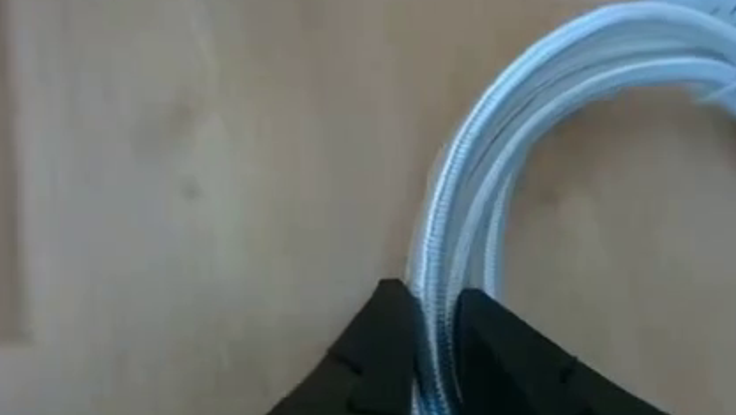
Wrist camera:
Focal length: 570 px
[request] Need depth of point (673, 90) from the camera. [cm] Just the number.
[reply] 15.2
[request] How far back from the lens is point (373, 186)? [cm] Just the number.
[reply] 13.3
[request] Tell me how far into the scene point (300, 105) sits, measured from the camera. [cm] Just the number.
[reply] 13.5
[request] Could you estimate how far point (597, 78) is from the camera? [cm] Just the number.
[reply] 12.7
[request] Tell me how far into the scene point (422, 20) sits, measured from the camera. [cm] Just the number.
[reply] 14.7
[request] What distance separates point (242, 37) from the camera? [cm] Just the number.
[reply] 13.7
